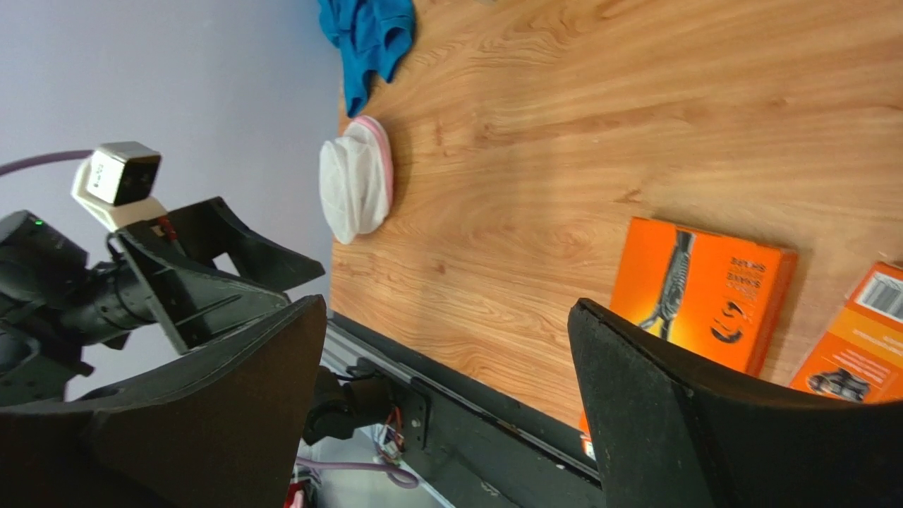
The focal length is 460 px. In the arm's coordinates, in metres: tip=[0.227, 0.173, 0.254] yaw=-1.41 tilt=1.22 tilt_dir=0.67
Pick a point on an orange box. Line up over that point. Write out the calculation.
Orange box: at (851, 369)
Going straight down, the gripper lands at: (731, 295)
Offset right in the image ≈ 0.055 m
Offset up in the image ≈ -0.037 m
Image right, in the arm's axes = (cos(yaw), sin(yaw)) = (cos(-1.41), sin(-1.41)) = (0.160, -0.987)
Image up, in the arm's axes = (-sin(yaw), cos(yaw)) = (0.987, 0.160)
Move = offset right × image right + offset up × image up = 0.055 × (0.160, -0.987) + (-0.037) × (0.987, 0.160) = (-0.028, -0.060) m
Goal = tip + move = (0.227, 0.173) + (-0.028, -0.060) = (0.199, 0.113) m
Length of the move = √((-0.028)² + (-0.060)²) = 0.066 m
Already lined up (within 0.02 m)? 0.066 ≥ 0.02, so no
